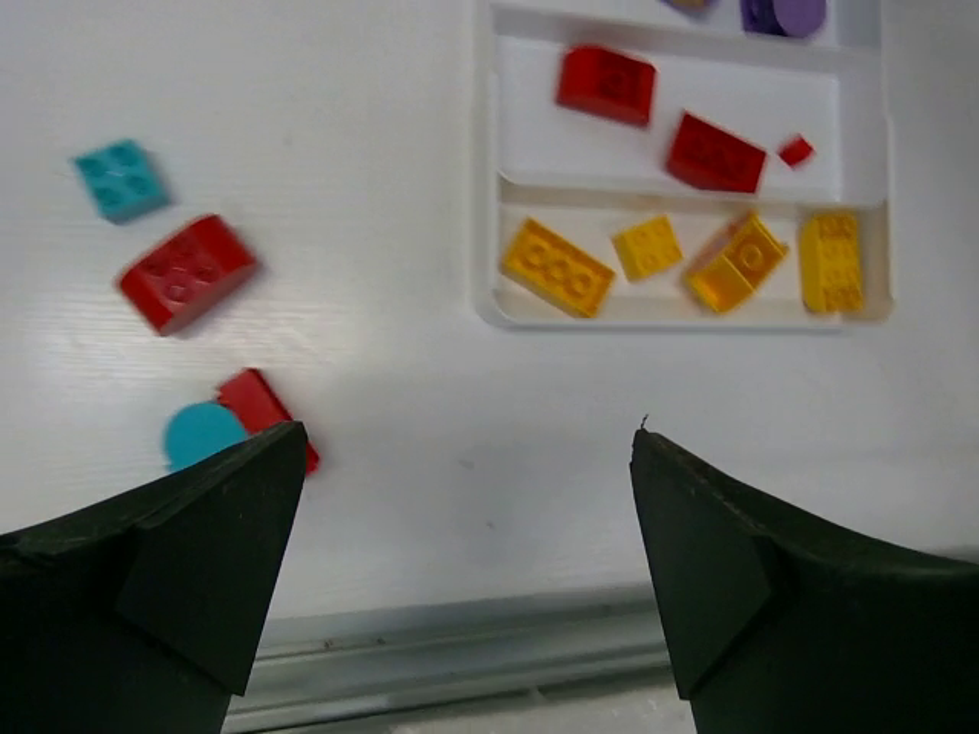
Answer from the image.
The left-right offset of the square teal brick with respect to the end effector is 18 cm to the left.
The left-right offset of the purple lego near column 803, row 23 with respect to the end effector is 20 cm to the right.
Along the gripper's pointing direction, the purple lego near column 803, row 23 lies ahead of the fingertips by 33 cm.
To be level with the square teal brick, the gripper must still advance 18 cm.
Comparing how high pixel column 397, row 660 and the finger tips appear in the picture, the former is lower.
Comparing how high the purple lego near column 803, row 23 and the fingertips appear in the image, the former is higher.
